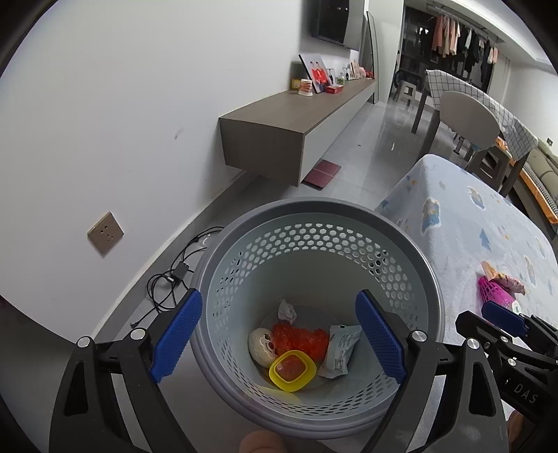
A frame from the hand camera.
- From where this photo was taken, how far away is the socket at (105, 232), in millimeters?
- It's roughly 412 millimeters from the lens.
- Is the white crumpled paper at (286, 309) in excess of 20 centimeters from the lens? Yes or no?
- yes
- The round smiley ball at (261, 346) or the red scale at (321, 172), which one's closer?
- The round smiley ball is closer to the camera.
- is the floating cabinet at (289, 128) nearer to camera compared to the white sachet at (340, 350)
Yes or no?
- no
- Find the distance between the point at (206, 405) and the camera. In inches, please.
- Maybe 16.3 inches.
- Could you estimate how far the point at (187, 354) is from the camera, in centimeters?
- About 50.8 centimeters from the camera.
